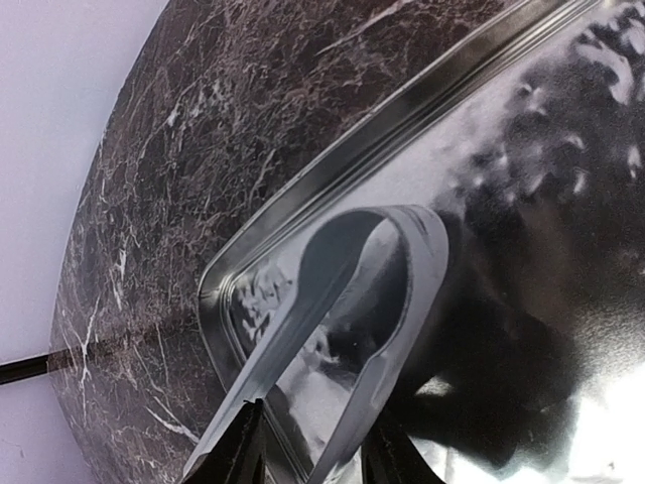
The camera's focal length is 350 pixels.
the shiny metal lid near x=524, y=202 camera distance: 7 cm
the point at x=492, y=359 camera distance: 7 cm
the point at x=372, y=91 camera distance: 9 cm
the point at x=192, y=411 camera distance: 16 cm
